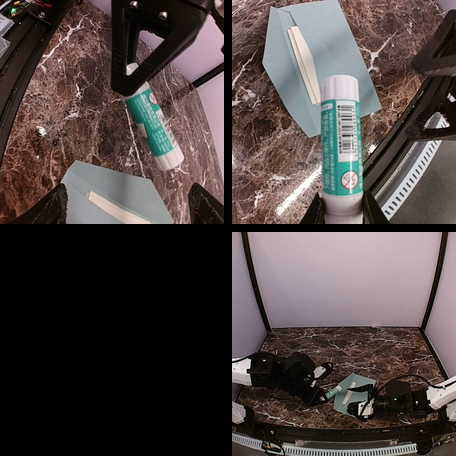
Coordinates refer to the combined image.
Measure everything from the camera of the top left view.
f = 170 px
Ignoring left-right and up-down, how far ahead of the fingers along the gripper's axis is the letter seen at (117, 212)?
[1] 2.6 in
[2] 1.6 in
[1]
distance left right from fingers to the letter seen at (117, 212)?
0.6 in left
